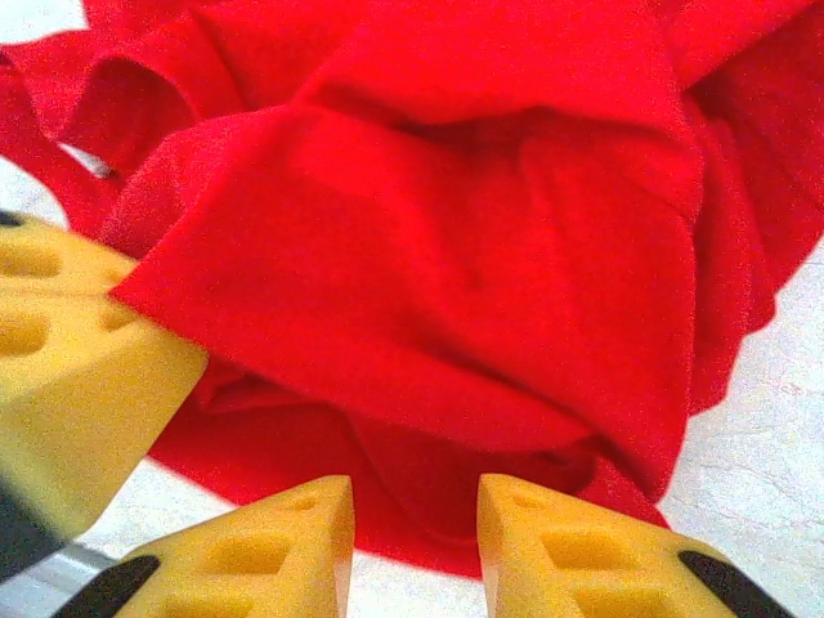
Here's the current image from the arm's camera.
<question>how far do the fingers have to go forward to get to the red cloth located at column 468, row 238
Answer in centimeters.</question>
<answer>I'd say 5.3 centimeters.</answer>
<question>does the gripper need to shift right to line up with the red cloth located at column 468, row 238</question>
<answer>yep</answer>
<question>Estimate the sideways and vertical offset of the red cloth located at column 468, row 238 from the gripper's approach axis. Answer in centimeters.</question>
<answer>Shift 1.4 centimeters to the right and 3.3 centimeters up.</answer>
